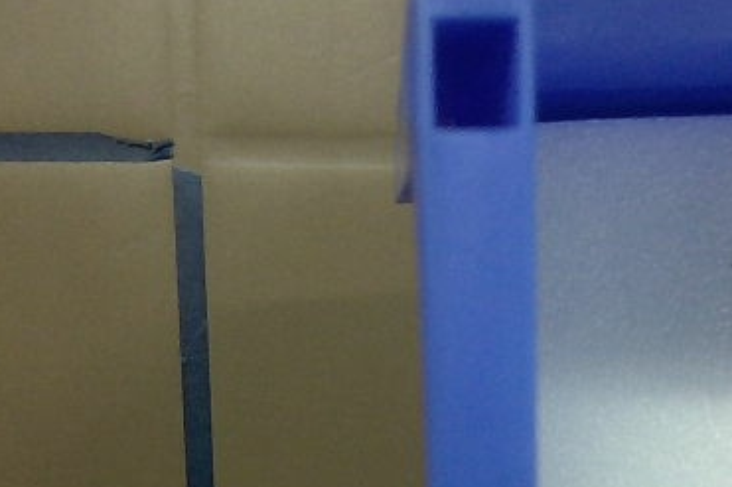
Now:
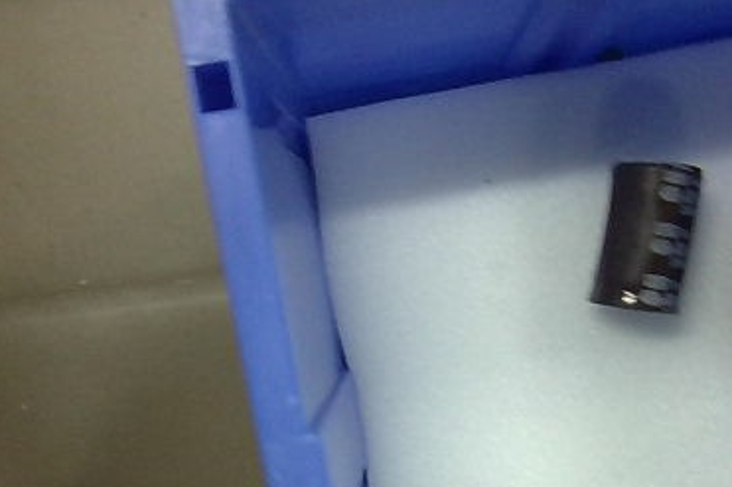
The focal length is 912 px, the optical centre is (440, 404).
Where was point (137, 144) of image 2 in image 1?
out of view
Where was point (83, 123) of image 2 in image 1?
out of view
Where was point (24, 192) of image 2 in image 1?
out of view
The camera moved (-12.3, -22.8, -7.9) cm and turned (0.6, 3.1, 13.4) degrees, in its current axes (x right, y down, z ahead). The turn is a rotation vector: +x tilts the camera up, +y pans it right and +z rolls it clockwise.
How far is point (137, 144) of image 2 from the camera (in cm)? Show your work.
Same point in image 1: out of view, so can't triangulate
Depth ≈ 30.2 cm
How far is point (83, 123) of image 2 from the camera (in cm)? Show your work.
Same point in image 1: out of view, so can't triangulate
Depth ≈ 30.1 cm
